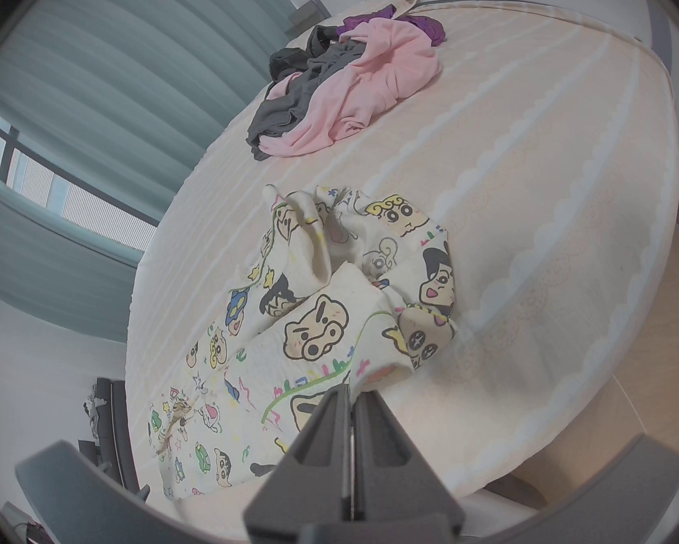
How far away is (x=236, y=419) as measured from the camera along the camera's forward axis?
0.168 metres

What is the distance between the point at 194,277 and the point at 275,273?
0.290 metres

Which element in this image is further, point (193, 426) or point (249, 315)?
point (193, 426)

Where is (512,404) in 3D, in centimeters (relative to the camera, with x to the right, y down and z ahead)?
(10.2, 7.8, 8.7)

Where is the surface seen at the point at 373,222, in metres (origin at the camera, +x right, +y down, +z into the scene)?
(0.026, -0.038, 0.158)

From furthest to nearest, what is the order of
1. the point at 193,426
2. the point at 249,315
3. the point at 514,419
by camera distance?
1. the point at 193,426
2. the point at 249,315
3. the point at 514,419

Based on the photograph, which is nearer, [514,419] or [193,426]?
[514,419]

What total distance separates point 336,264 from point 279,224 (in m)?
0.061

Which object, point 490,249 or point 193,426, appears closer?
point 490,249

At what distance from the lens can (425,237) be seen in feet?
0.487

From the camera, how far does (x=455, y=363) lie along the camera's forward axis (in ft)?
0.373

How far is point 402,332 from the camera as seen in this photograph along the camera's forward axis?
0.343ft

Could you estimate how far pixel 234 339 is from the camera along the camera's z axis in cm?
19.5

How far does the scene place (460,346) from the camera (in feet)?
0.379

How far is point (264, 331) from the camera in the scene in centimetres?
16.0

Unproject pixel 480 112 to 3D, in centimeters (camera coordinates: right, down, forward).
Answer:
(14.7, -17.0, 16.1)

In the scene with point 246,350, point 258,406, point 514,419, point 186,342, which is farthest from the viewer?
point 186,342

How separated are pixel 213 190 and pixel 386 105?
49.9 cm

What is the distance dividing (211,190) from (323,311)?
1.910 feet

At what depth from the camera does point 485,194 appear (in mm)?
137

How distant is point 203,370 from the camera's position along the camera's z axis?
215mm

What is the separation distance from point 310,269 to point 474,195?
0.459ft

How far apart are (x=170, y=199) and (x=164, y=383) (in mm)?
1468
